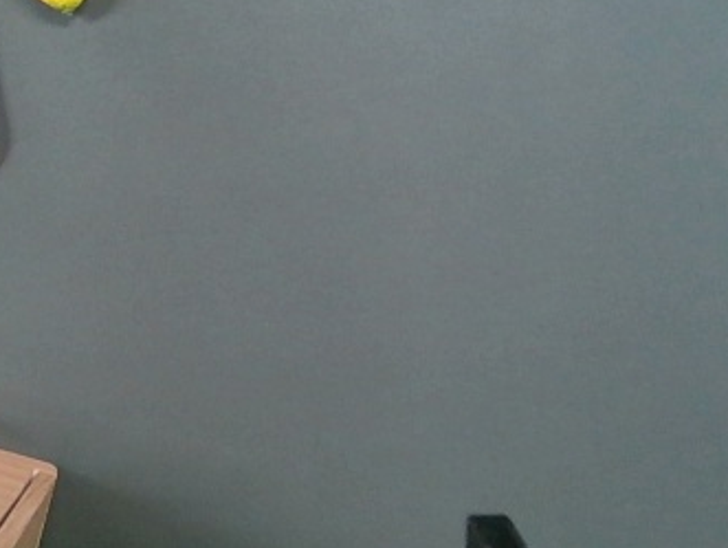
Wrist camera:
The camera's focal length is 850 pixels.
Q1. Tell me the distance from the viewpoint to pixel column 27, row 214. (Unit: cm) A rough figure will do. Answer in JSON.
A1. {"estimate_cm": 61}

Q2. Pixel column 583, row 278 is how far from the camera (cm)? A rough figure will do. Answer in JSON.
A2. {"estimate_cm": 68}

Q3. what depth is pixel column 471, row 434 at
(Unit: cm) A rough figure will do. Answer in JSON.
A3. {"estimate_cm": 69}

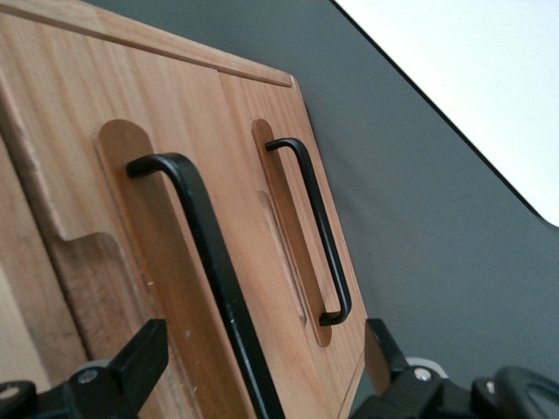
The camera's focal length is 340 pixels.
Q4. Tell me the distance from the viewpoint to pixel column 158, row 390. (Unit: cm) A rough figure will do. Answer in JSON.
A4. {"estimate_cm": 14}

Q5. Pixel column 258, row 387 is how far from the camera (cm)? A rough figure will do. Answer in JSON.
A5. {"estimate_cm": 14}

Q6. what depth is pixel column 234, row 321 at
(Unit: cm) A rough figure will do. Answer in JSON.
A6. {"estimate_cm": 14}

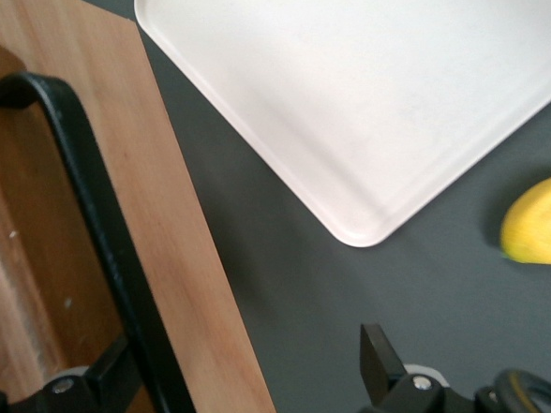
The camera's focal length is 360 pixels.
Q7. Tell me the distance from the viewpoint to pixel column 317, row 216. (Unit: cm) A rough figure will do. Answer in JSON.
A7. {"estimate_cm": 37}

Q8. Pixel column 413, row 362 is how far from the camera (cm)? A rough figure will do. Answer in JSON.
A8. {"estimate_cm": 36}

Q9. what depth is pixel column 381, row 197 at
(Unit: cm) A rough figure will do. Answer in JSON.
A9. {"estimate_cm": 34}

